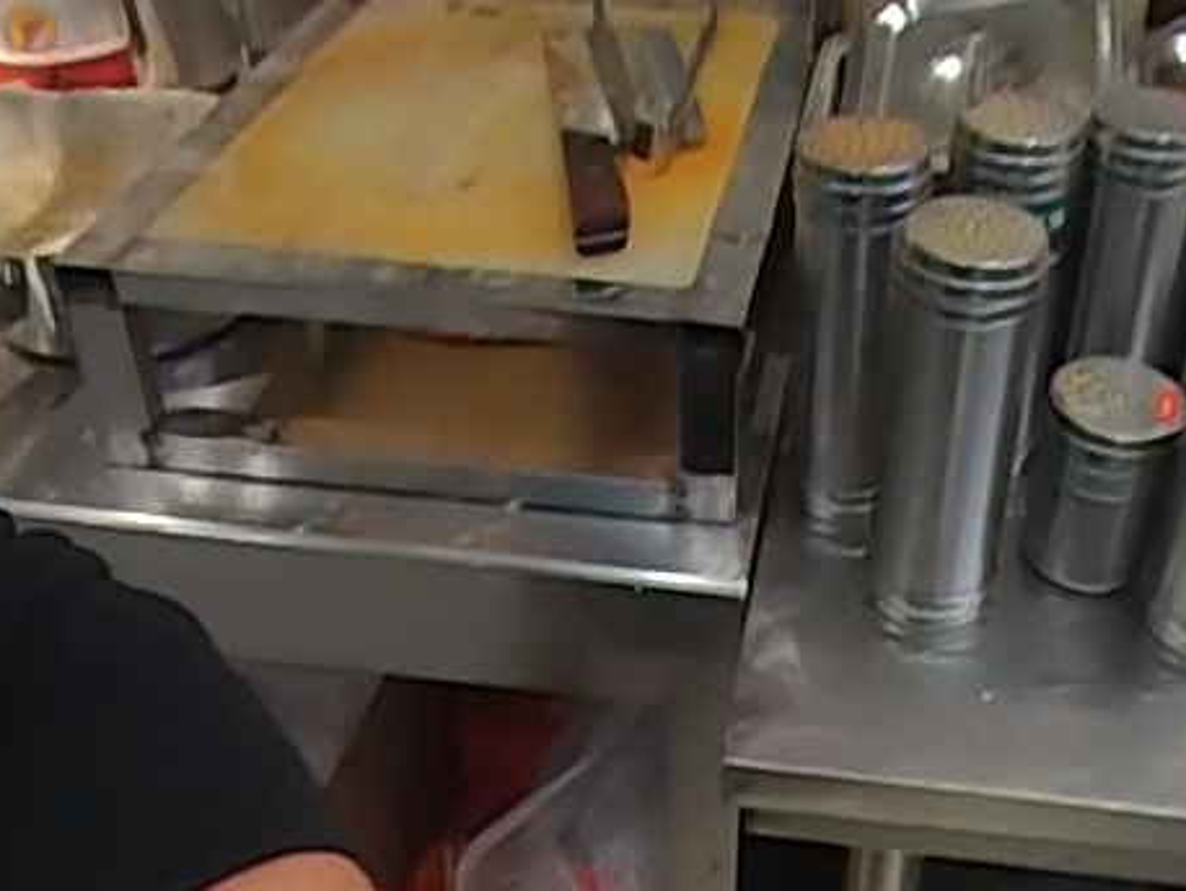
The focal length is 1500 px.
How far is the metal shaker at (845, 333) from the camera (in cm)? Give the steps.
Opposite edges: (861, 116), (861, 550)
Real span ≈ 21.4 cm
Span in pixels = 550 - 116 = 434 px
Distance from the camera = focal length · real span / span in pixels = 1500 · 21.4 / 434 = 74.0 cm
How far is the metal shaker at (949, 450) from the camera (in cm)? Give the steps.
Opposite edges: (981, 196), (928, 647)
Real span ≈ 20.7 cm
Span in pixels = √((981 - 928)² + (647 - 196)²) = 454 px
Distance from the camera = focal length · real span / span in pixels = 1500 · 20.7 / 454 = 68.4 cm
